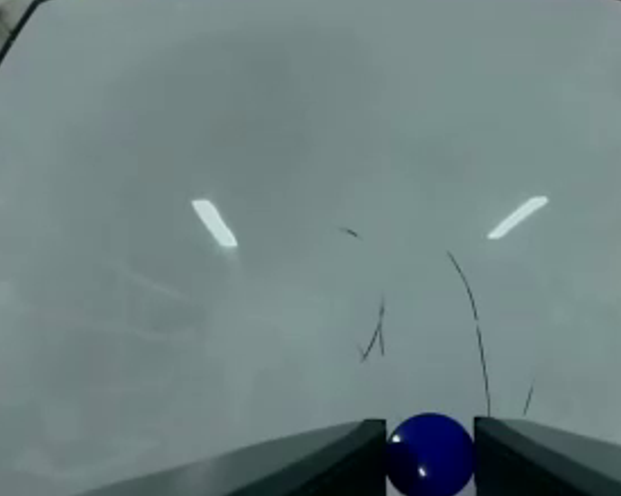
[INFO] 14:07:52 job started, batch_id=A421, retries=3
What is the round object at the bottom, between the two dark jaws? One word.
Ball
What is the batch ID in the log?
The batch ID is A421.
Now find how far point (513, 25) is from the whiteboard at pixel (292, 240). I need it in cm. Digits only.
34.9
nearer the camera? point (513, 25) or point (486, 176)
point (486, 176)
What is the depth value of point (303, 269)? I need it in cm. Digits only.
24.6
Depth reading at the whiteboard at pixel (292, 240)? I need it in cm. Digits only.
25.4
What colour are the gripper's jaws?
The gripper's jaws are dark grey to black.
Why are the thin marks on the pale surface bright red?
The thin marks aren't red; they are dark, close to black.
